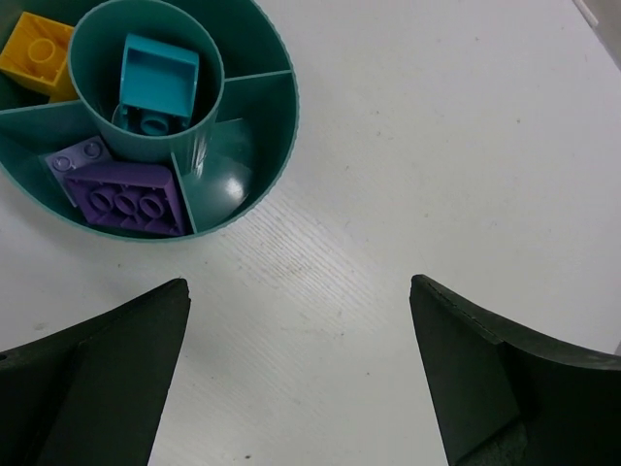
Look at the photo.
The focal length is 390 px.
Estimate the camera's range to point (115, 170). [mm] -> 195 mm
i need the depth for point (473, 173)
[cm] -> 36.8 cm
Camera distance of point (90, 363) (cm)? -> 8.4 cm
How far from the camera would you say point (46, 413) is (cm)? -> 7.0 cm
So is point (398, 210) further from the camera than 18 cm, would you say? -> yep
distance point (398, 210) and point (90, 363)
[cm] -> 28.7 cm
